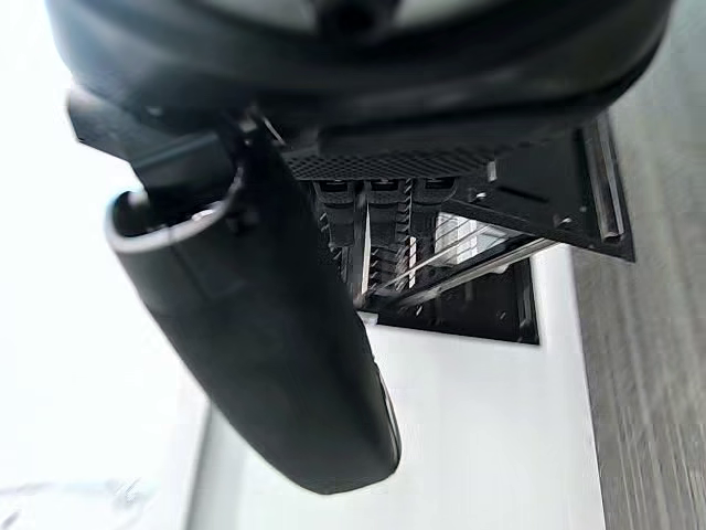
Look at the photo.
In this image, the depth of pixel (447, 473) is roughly 0.438m.
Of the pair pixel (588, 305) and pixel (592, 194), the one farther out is pixel (588, 305).
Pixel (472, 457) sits 0.458m from the camera.
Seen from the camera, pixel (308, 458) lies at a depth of 0.070m.
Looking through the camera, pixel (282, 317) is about 0.054m away.
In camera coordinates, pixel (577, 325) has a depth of 0.620m.
